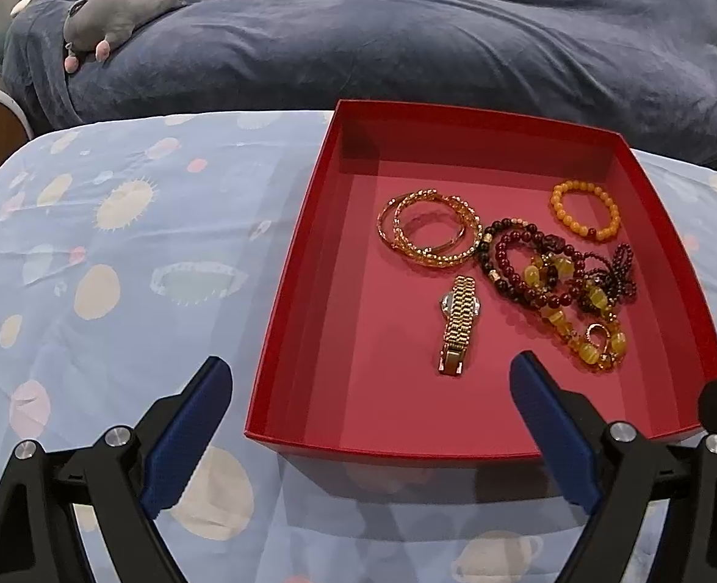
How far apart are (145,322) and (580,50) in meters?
0.89

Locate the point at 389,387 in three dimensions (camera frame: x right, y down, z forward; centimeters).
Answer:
(1.6, 5.1, 19.3)

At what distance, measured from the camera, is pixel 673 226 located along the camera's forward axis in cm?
18.1

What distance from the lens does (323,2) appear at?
2.267ft

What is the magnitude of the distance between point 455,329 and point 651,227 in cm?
17.0

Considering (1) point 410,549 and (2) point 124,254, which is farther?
(2) point 124,254

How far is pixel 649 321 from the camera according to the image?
19.9 centimetres

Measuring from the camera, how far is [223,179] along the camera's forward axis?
29.0cm

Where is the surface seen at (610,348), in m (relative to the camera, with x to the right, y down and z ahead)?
(0.152, 0.039, 0.190)

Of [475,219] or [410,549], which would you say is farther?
[475,219]

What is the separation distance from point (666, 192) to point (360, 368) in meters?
0.33

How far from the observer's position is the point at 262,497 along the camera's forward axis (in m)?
0.16

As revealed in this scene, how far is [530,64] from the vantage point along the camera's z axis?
592mm

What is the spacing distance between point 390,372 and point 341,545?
0.315ft

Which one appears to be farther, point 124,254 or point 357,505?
point 124,254

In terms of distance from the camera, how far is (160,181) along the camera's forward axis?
296 millimetres

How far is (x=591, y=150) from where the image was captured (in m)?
0.25

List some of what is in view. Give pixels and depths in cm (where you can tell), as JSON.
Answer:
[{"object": "blue cover", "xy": [398, 7], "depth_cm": 64.5}, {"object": "red tray", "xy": [300, 293], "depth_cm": 19.7}, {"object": "yellow bead string", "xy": [590, 353]}, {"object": "orange bead bracelet", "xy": [584, 210]}, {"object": "gold watch", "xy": [459, 326], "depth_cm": 19.9}, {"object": "grey plush", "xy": [123, 10], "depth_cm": 63.1}]
